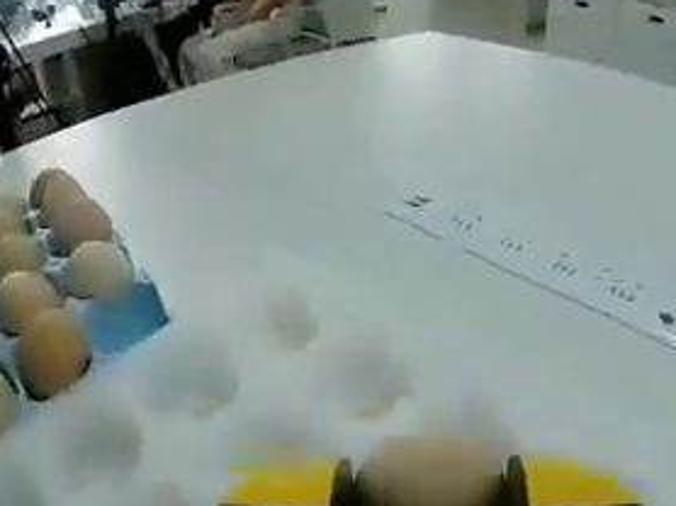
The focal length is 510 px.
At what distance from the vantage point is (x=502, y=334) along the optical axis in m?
0.26

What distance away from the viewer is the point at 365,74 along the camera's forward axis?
0.70 metres

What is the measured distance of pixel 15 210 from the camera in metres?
0.33

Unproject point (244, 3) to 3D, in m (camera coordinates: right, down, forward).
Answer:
(-0.478, -1.145, 2.169)

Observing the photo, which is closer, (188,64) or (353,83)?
(353,83)

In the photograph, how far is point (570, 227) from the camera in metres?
0.34

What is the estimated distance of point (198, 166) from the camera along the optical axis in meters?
0.47

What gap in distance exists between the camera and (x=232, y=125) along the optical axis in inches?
21.79

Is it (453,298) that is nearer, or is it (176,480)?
(176,480)

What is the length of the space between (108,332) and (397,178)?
26.4 cm

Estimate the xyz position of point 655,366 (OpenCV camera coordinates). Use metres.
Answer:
(0.162, 0.063, 0.224)

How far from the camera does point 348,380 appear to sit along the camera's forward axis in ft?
0.67

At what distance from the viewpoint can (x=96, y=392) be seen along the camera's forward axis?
0.20m

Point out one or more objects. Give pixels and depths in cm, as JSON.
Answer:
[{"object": "egg tray", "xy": [120, 317], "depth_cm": 25.4}, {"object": "white tray", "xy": [254, 397], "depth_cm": 20.0}]

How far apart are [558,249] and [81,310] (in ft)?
0.96

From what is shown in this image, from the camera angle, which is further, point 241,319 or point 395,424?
point 241,319

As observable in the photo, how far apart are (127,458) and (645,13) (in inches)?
97.89

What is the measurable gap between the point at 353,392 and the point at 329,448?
0.03m
